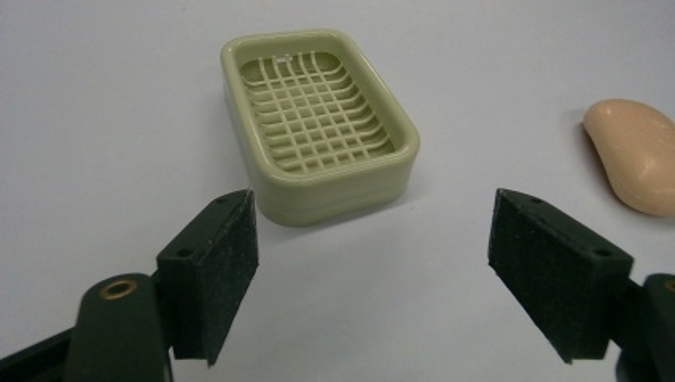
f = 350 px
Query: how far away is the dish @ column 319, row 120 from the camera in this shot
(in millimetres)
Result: About 200 mm.
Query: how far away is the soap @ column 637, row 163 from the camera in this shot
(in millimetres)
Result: About 199 mm.
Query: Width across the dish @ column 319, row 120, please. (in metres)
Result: About 0.09 m.
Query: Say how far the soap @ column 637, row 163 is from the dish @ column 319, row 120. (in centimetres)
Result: About 19 cm.
